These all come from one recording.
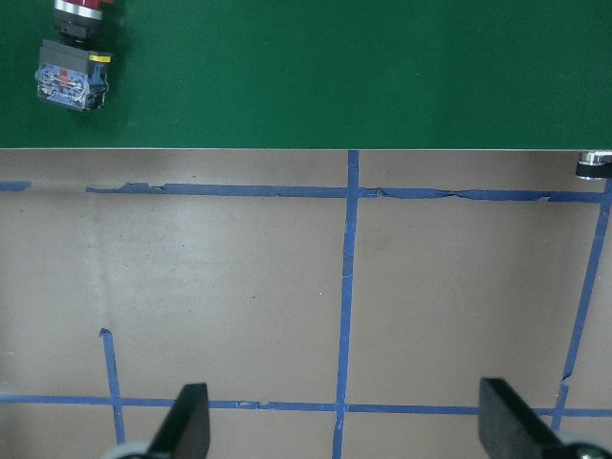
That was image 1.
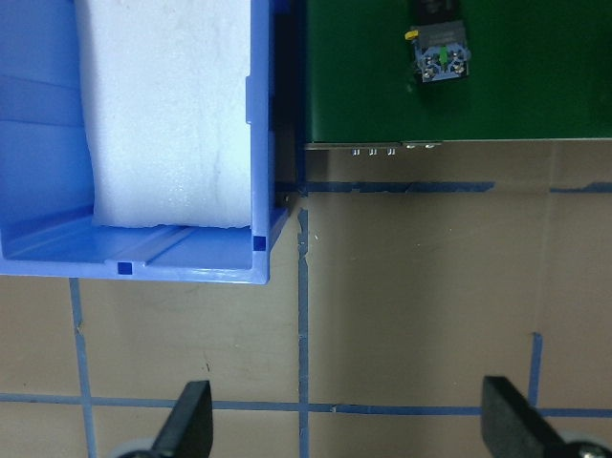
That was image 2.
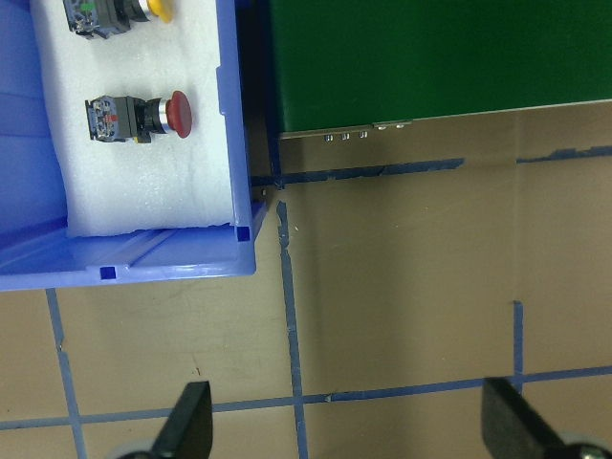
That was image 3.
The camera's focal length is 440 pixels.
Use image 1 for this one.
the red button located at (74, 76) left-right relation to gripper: Left.
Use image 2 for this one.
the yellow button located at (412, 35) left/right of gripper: Right.
